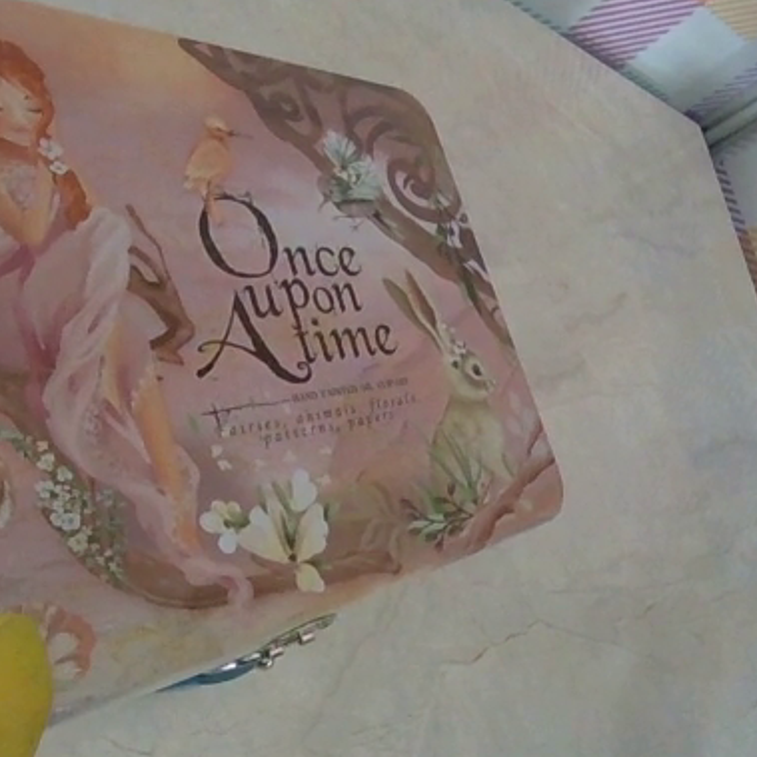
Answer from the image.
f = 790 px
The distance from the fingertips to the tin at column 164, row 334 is 5.3 inches.
